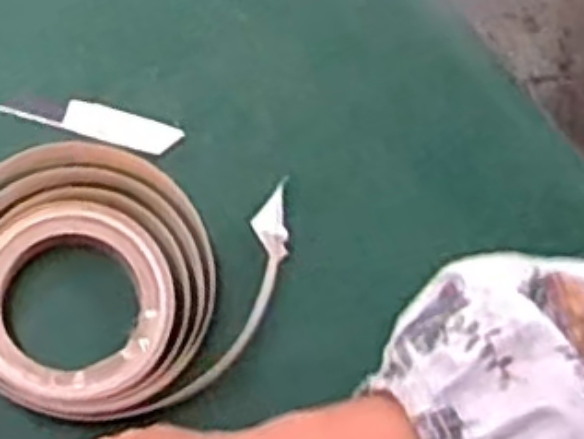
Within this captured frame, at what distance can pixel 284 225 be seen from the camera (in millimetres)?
586

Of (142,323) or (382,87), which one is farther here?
(382,87)

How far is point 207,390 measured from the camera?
56.2cm

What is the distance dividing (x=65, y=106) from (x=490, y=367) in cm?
30.8

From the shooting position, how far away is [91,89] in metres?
0.61

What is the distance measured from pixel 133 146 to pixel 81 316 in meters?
0.11

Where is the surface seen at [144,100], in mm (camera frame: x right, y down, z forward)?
(-87, -71, 615)

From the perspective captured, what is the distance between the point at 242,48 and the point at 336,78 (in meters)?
0.06

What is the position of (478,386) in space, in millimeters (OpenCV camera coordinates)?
(65, 60, 404)

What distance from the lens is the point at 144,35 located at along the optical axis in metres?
0.63

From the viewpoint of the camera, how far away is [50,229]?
55.8 cm

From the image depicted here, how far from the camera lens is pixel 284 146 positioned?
616 millimetres

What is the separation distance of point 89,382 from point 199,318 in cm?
7.1

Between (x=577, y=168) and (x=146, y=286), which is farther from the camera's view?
(x=577, y=168)

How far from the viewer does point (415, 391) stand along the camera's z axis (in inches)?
15.95

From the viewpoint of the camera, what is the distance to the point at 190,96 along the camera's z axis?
2.038 ft

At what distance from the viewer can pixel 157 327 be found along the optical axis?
54.9 cm

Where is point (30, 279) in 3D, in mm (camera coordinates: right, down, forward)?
(-145, 34, 566)

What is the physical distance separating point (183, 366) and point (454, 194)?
0.609 feet

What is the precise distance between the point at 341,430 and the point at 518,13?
5.267ft
